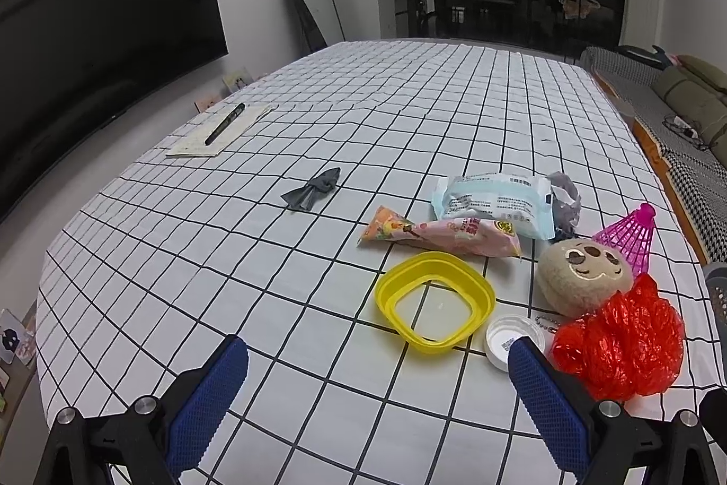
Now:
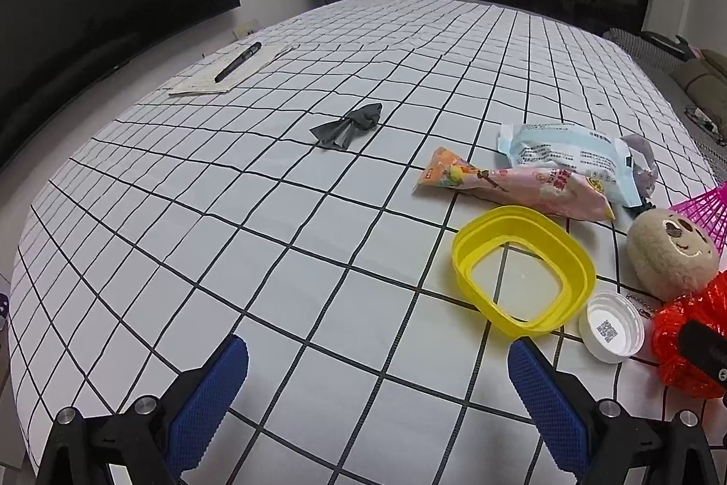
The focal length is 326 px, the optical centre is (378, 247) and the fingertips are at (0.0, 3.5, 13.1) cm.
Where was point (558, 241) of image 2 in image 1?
[469, 277]
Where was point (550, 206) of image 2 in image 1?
[468, 247]
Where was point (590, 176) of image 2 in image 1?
[502, 219]
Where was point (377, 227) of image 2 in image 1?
[328, 274]
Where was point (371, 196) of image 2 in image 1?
[326, 250]
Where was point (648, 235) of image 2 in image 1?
[548, 266]
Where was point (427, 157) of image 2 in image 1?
[372, 214]
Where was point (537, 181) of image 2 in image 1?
[451, 230]
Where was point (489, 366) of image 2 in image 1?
[404, 374]
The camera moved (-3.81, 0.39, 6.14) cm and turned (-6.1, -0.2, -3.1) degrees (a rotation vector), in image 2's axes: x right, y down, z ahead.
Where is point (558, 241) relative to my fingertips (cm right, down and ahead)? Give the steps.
Same point in image 1: (469, 277)
Lens distortion: too large to triangulate
Depth ≈ 16.6 cm
Right of the camera ≈ 10.3 cm
Down from the camera ≈ -0.3 cm
From the fingertips = (right, down, depth) − fingertips = (10.3, -0.3, 16.6) − (0.0, 3.5, 13.1) = (10.3, -3.8, 3.5) cm
Between the fingers? no
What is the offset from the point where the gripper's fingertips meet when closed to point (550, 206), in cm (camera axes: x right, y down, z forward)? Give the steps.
Same point in image 1: (468, 247)
Lens distortion: too large to triangulate
Depth ≈ 18.2 cm
Right of the camera ≈ 10.7 cm
Down from the camera ≈ -2.6 cm
From the fingertips = (right, down, depth) − fingertips = (10.7, -2.6, 18.2) − (0.0, 3.5, 13.1) = (10.7, -6.1, 5.1) cm
Between the fingers? no
